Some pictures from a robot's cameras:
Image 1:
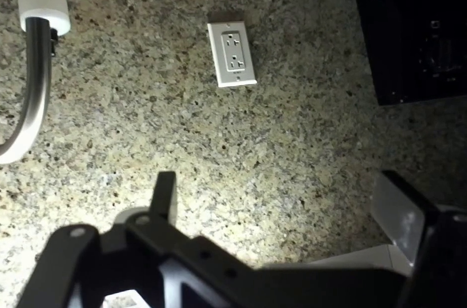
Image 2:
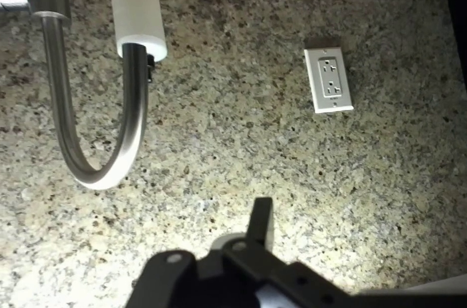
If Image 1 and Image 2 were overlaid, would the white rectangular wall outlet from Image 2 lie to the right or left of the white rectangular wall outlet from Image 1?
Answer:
right
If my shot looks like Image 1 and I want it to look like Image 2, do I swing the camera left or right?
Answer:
left
